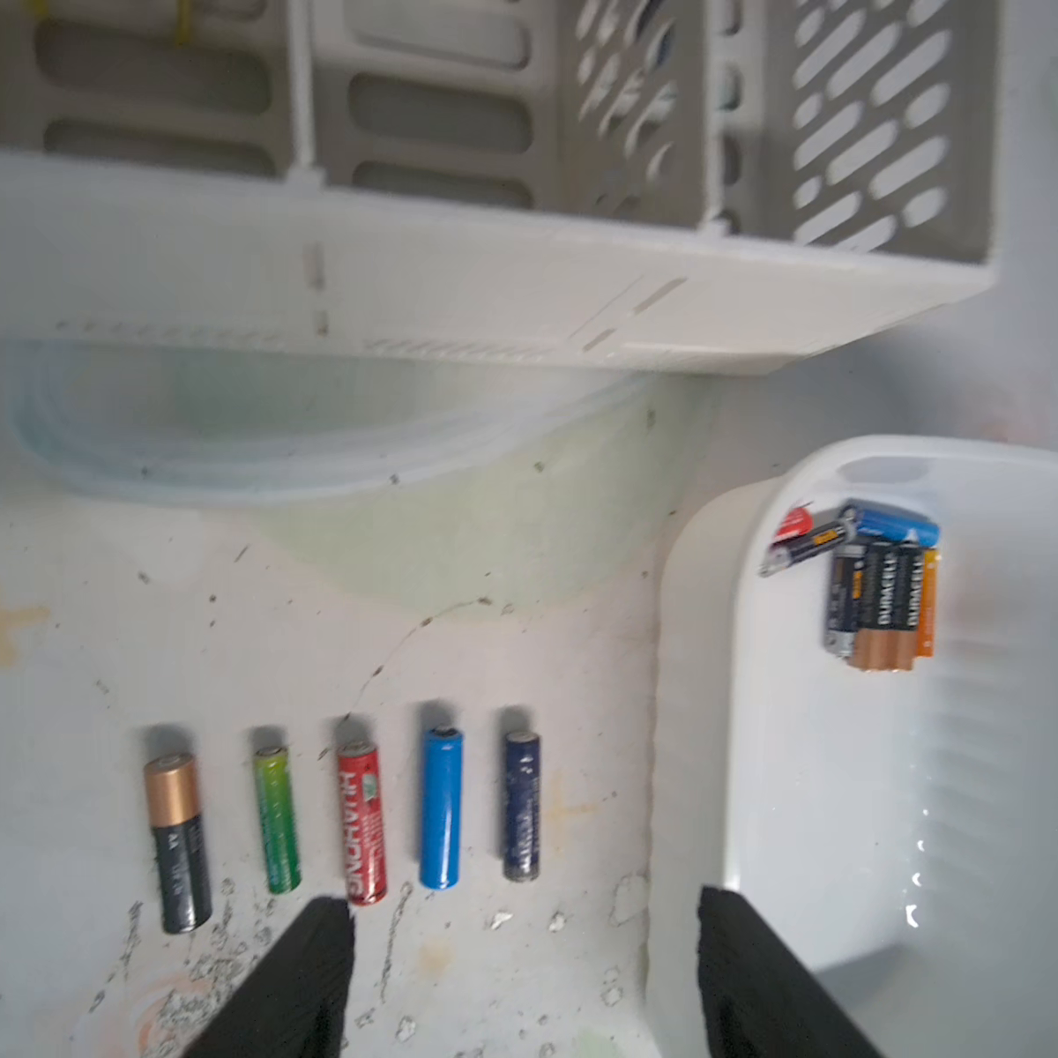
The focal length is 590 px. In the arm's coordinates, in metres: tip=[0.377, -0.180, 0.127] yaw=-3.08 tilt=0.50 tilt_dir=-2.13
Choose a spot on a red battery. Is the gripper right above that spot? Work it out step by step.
Red battery: pixel (357, 758)
Where the gripper would land: (425, 692)
Error right in the picture ≈ -0.024 m
Error up in the picture ≈ -0.015 m
Picture right, in the arm's axes = (cos(yaw), sin(yaw)) = (cos(-3.08), sin(-3.08)) = (-0.998, -0.062)
Picture up, in the arm's axes = (-sin(yaw), cos(yaw)) = (0.062, -0.998)
Move = error right × picture right + error up × picture up = -0.024 × (-0.998, -0.062) + (-0.015) × (0.062, -0.998) = (0.023, 0.016) m
Target = tip + move = (0.377, -0.180) + (0.023, 0.016) = (0.400, -0.164) m
Distance to move = √(0.023² + 0.016²) = 0.028 m
Lined up (within 0.02 m)? 0.028 ≥ 0.02, so no
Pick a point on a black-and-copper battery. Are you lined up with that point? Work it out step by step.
Black-and-copper battery: pixel (168, 777)
Where the gripper would land: (425, 692)
Error right in the picture ≈ -0.077 m
Error up in the picture ≈ -0.013 m
Picture right, in the arm's axes = (cos(yaw), sin(yaw)) = (cos(-3.08), sin(-3.08)) = (-0.998, -0.062)
Picture up, in the arm's axes = (-sin(yaw), cos(yaw)) = (0.062, -0.998)
Move = error right × picture right + error up × picture up = -0.077 × (-0.998, -0.062) + (-0.013) × (0.062, -0.998) = (0.076, 0.018) m
Target = tip + move = (0.377, -0.180) + (0.076, 0.018) = (0.453, -0.162) m
Distance to move = √(0.076² + 0.018²) = 0.078 m
Lined up (within 0.02 m)? 0.078 ≥ 0.02, so no
